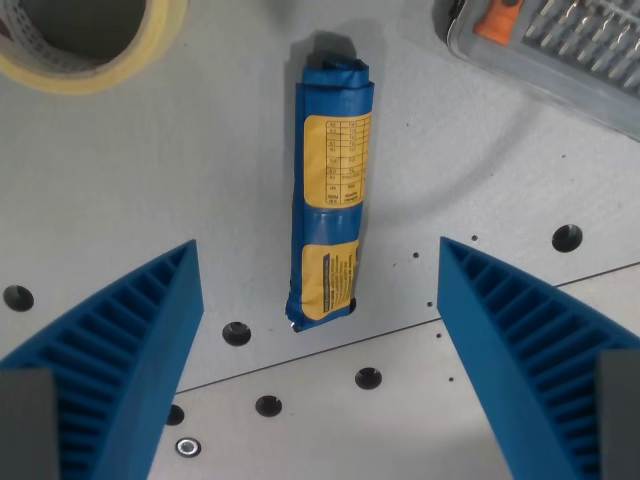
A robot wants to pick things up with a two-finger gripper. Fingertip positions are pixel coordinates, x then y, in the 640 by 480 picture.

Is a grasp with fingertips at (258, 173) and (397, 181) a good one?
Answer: Yes

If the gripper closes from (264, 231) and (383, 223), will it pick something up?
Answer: Yes

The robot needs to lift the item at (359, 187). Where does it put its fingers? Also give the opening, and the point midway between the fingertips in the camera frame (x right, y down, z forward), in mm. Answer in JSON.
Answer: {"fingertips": [[273, 195], [379, 200]], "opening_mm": 60, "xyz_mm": [2, -27, 340]}

